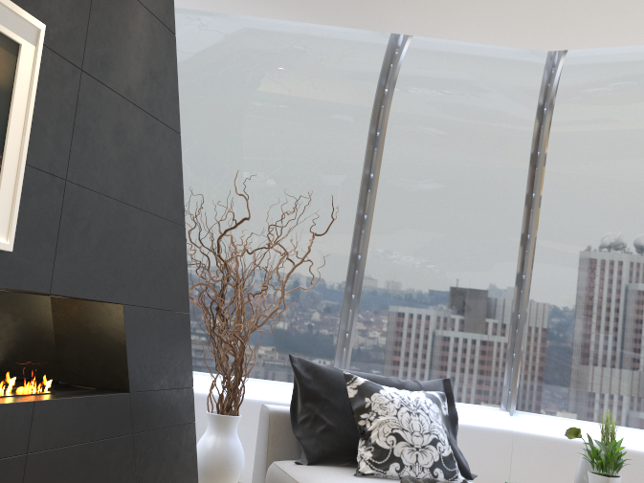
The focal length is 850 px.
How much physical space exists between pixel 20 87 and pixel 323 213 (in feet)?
11.7

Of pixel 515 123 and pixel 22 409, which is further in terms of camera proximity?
pixel 515 123

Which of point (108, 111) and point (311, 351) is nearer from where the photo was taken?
point (108, 111)

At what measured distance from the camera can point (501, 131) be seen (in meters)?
6.17

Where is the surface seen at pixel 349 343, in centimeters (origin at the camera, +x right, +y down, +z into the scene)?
(20, 73, 612)

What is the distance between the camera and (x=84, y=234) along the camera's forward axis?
3338 millimetres

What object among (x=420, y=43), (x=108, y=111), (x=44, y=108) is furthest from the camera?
(x=420, y=43)

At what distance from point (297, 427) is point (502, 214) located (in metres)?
2.51

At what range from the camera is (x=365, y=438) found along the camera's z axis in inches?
172

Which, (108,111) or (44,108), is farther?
(108,111)

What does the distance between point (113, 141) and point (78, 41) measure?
1.56 feet

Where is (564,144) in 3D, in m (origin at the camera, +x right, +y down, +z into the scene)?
(1.70, -0.68, 6.14)

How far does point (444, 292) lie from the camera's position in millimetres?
6382

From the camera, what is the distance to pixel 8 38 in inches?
108

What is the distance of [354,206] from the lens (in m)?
6.21

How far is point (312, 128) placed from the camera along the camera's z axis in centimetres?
608

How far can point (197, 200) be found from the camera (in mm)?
6121

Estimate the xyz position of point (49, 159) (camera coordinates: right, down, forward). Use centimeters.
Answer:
(-100, -30, 305)

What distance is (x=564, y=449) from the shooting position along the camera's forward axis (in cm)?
588

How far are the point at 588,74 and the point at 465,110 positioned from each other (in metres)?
0.84

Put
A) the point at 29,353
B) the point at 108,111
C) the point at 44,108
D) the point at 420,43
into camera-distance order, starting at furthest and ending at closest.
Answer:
the point at 420,43 → the point at 29,353 → the point at 108,111 → the point at 44,108

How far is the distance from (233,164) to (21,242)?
325 cm

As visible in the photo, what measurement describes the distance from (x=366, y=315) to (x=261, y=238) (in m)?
0.97
